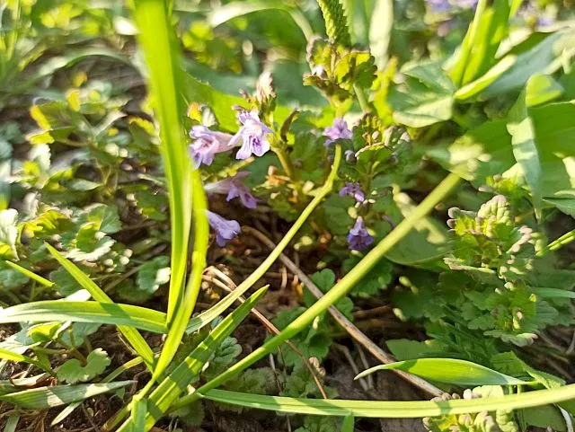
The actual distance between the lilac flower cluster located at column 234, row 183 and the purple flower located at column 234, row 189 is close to 0.3 centimeters.
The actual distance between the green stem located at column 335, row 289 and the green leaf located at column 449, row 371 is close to 4.3 centimeters.
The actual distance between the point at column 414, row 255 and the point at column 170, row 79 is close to 14.4 centimeters.
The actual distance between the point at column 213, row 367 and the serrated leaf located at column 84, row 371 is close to 4.2 centimeters.
